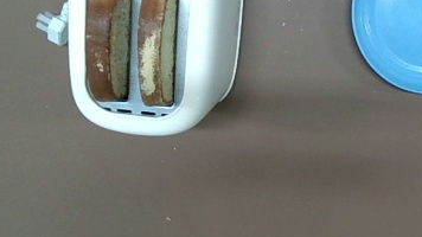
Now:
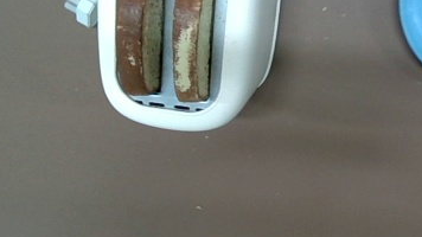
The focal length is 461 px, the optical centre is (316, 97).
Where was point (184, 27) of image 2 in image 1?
[148, 35]
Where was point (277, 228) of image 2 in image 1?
[245, 236]
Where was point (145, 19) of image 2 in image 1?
[112, 29]
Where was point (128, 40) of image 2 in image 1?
[97, 48]
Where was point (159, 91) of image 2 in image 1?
[126, 98]
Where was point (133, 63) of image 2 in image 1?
[101, 69]
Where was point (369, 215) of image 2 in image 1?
[333, 219]
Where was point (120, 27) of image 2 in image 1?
[89, 37]
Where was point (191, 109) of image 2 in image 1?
[157, 114]
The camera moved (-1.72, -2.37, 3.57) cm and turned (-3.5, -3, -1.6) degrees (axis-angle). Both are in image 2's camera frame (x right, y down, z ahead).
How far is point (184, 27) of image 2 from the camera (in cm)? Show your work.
Same point in image 1: (148, 35)
Lens distortion: small
Corrected for the turn = (148, 35) rotated by (3.5, 3, 1.6) degrees = (175, 3)
Disparity in y = 3 - 27 = -24 px
Pixels from centre = 3 - 97 = -94 px
Depth = (focal length * move down - pixels from centre * move ahead) / disparity = (461 * (-2.37) - (-94) * 3.57) / (-24) = (-1092.57 - (-335.58)) / (-24) = -756.99 / (-24) = 31.5 cm
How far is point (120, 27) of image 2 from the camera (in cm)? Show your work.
Same point in image 1: (89, 37)
Lens distortion: small
Corrected for the turn = (89, 37) rotated by (3.5, 3, 1.6) degrees = (118, 4)
Disparity in y = 4 - 27 = -23 px
Pixels from centre = 4 - 97 = -93 px
Depth = (focal length * move down - pixels from centre * move ahead) / disparity = (461 * (-2.37) - (-93) * 3.57) / (-23) = (-1092.57 - (-332.01)) / (-23) = -760.56 / (-23) = 33.1 cm
